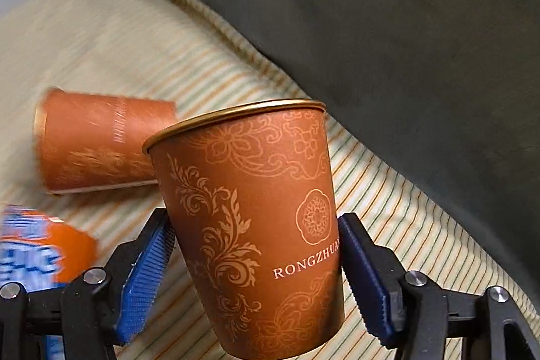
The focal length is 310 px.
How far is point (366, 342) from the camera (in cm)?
16.7
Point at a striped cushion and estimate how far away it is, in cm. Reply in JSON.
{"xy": [101, 33], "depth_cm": 27.2}
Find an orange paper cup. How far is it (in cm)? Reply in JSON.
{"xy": [246, 181], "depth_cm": 8.5}
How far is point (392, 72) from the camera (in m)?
0.238
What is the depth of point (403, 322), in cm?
6.1
